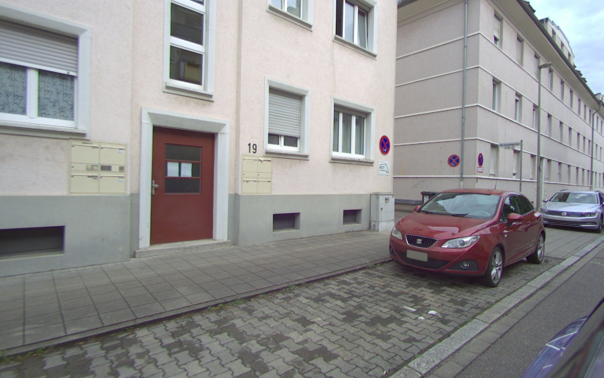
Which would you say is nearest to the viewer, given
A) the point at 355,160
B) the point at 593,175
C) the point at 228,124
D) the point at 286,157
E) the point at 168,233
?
the point at 168,233

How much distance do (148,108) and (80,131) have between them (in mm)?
1131

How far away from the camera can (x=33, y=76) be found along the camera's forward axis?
465 cm

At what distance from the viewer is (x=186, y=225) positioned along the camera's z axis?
20.8 feet

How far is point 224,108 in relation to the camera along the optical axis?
6620 mm

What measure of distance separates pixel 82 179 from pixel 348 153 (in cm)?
648

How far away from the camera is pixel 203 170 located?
6537mm

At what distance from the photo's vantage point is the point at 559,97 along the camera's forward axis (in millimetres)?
23437

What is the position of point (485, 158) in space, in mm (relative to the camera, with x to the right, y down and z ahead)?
(8169, -1287, 14422)

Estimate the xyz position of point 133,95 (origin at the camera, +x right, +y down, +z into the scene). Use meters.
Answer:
(-2.90, -1.54, 5.48)

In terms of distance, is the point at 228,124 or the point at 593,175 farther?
the point at 593,175

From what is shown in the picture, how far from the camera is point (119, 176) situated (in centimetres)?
522

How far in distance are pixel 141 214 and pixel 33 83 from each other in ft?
7.96

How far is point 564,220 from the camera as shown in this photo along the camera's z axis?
462 inches

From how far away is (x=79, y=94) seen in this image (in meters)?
4.85

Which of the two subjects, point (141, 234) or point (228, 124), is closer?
point (141, 234)

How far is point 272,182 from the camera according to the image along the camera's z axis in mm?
7277

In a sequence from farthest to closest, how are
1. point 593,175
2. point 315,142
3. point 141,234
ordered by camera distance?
1. point 593,175
2. point 315,142
3. point 141,234

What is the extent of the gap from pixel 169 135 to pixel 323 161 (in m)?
3.82

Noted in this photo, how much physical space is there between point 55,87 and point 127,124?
1081mm

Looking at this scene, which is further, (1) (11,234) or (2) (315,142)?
(2) (315,142)

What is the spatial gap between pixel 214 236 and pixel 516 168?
17907 mm

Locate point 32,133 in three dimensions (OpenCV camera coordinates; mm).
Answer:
(-3820, -759, 4499)
